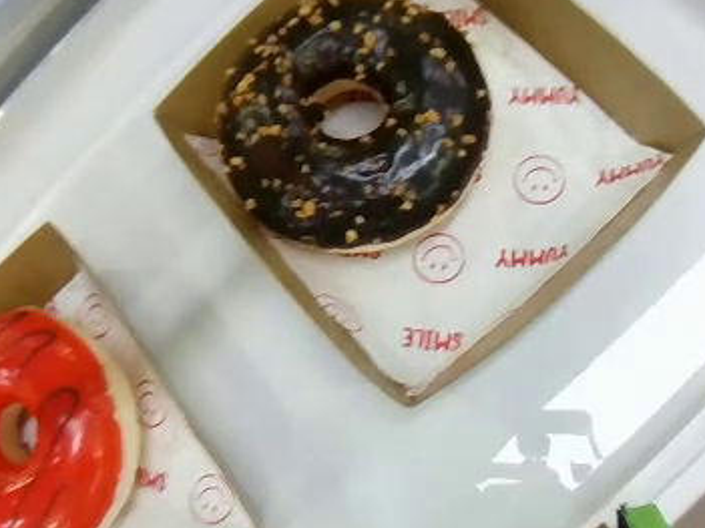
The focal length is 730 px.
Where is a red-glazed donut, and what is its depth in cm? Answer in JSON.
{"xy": [39, 504], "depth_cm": 22.0}
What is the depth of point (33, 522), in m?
0.220
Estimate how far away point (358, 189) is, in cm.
22.9
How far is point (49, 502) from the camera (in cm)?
22.0
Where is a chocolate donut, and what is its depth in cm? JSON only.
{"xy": [320, 189], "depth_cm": 23.0}
